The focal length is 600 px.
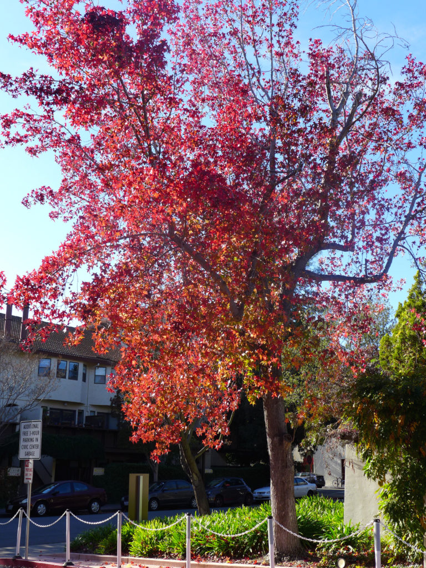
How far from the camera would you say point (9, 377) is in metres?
28.9

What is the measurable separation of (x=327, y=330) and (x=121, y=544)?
6.37 meters

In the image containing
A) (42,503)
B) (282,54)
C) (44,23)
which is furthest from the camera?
(42,503)

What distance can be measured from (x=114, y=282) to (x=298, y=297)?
10.9 feet

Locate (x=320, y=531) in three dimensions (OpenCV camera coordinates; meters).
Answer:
(2.16, 4.97, 12.02)

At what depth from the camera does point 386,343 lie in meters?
14.7

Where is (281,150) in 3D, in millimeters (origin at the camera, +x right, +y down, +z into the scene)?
(1341, -2611, 11703)

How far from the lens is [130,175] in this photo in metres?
10.3

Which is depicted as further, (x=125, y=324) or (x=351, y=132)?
(x=351, y=132)

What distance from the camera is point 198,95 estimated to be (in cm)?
1296

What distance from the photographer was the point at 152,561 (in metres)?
11.9

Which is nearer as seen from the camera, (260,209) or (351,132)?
(260,209)

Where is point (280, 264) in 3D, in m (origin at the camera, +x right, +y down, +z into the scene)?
(1.28, -0.36, 11.22)

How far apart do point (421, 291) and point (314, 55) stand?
6.20 metres

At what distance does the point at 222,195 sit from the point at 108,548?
8609 mm

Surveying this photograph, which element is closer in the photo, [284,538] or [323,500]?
[284,538]

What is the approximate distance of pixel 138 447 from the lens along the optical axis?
118 feet

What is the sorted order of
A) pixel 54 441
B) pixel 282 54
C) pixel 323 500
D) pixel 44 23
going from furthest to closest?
pixel 54 441
pixel 323 500
pixel 282 54
pixel 44 23

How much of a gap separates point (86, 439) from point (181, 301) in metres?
27.3

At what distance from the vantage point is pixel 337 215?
40.7 feet

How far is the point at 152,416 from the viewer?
12.5 meters

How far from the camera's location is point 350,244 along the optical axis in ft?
40.5

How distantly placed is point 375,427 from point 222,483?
26.0 m
